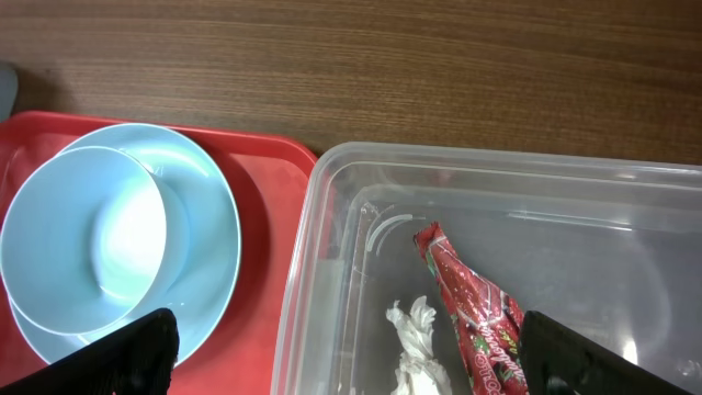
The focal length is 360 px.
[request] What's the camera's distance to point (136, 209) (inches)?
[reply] 10.7
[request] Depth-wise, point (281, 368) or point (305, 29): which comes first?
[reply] point (281, 368)
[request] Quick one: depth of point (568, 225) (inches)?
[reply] 9.1
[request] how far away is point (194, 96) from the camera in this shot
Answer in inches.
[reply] 11.3
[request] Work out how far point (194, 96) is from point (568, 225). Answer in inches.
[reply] 11.5
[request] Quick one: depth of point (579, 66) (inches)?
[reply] 9.8
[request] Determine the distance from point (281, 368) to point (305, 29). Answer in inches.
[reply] 9.7
